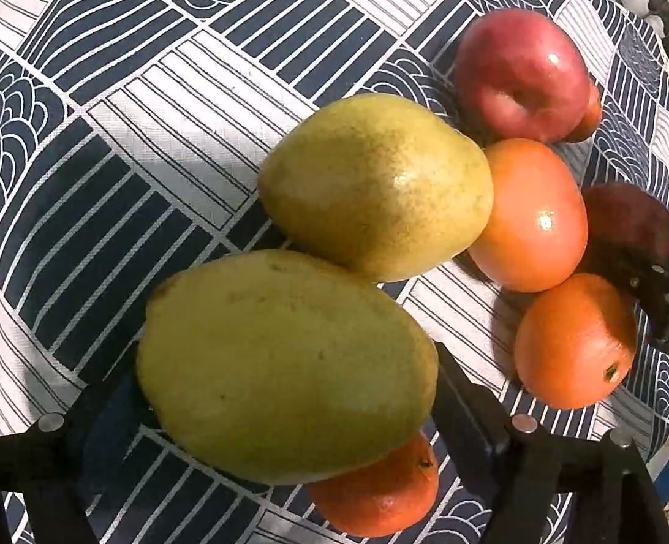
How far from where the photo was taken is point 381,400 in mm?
84

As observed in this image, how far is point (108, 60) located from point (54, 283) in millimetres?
94

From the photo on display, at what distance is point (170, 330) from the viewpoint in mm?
86

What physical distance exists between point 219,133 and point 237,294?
0.082 meters

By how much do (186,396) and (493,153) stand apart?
0.139 meters

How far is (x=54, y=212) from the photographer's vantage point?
0.104 m

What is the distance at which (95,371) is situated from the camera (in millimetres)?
105

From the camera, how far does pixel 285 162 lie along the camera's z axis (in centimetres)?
10.9

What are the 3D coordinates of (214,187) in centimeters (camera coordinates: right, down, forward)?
(-4.6, -3.2, 13.6)

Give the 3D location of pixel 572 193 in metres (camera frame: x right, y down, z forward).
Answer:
(0.104, -0.031, 0.136)

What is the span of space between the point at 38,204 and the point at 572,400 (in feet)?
0.731

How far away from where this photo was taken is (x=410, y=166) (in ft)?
0.343

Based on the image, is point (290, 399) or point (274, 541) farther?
point (274, 541)

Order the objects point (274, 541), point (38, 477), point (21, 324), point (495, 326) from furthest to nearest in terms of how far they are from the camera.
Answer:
point (495, 326) > point (274, 541) > point (21, 324) > point (38, 477)

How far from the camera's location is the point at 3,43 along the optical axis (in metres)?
0.105

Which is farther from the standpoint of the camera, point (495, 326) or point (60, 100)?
point (495, 326)

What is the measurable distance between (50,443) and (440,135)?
134 millimetres

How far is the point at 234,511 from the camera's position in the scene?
0.375ft

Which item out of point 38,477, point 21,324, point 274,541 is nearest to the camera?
point 38,477

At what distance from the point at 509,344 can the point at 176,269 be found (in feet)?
0.517

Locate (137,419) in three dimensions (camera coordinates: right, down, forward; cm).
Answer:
(-5.2, 4.1, 8.6)

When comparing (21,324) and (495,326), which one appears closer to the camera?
(21,324)

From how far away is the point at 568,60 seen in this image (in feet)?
0.414
